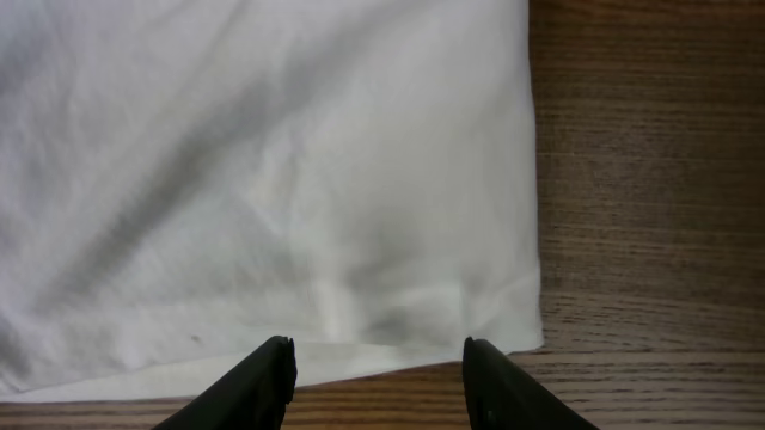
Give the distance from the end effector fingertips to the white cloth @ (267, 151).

79 millimetres

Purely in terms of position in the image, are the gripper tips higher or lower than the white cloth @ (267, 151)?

lower

